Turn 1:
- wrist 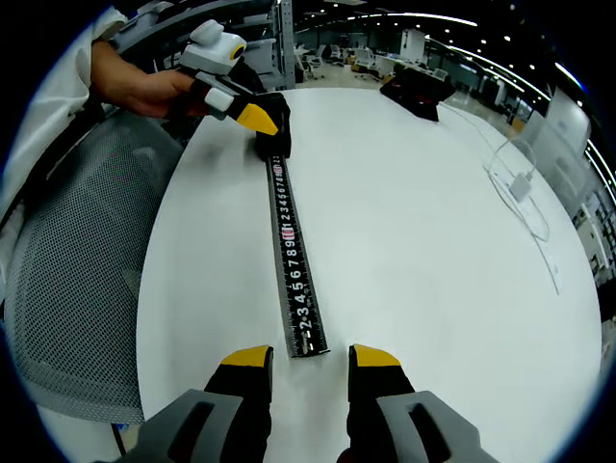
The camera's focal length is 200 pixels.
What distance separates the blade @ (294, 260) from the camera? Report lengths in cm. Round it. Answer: 15 cm
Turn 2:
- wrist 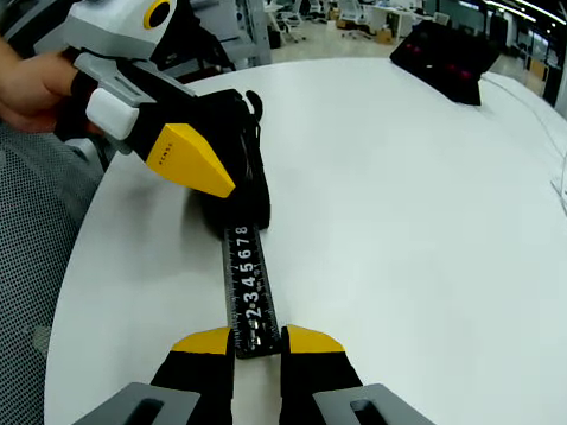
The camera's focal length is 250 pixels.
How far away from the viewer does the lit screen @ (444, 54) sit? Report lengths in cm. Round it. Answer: 33 cm
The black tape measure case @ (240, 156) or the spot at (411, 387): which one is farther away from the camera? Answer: the black tape measure case @ (240, 156)
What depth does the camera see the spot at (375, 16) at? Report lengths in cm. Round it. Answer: 281 cm
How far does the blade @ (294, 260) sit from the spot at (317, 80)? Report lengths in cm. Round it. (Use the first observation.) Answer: 355 cm
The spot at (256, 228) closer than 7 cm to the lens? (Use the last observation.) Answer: no
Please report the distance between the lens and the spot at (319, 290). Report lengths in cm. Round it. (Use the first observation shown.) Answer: 16 cm
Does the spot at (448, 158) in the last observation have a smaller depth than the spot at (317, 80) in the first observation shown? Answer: yes
